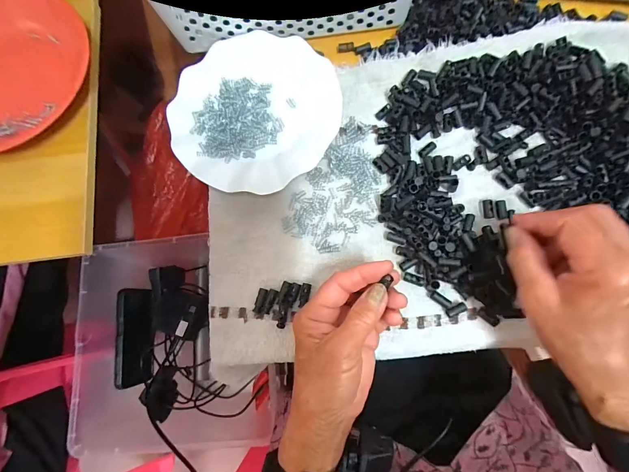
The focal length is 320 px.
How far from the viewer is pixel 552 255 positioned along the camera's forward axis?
243mm

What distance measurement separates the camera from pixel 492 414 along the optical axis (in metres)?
0.344

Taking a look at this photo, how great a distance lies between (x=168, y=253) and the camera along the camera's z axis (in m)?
0.647

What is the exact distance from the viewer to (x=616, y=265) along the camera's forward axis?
19.3 cm

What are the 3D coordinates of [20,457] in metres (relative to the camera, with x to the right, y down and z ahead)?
(-0.383, 0.288, 0.416)

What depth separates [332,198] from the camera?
335mm

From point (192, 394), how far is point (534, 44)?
700 mm

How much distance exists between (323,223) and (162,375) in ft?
1.440

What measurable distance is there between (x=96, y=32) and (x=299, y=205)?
12.56 inches

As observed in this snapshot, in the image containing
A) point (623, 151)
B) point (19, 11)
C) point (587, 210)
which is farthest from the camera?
point (19, 11)

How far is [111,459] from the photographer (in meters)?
0.565

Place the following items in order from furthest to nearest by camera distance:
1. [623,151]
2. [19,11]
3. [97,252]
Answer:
[97,252] → [19,11] → [623,151]

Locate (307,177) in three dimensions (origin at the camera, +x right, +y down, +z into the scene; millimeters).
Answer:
(-8, -62, 340)

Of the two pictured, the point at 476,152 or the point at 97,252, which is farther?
the point at 97,252

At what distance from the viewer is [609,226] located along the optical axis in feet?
0.720

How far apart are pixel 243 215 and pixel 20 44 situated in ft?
1.083

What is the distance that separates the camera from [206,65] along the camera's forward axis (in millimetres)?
366

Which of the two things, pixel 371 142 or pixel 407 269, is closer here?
pixel 407 269

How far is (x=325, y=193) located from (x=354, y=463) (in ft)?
0.800

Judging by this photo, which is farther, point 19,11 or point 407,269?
point 19,11

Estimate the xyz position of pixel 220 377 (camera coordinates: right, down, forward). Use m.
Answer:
(-0.098, 0.147, 0.333)

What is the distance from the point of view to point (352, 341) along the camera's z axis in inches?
9.35

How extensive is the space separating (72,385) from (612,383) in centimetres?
61.3
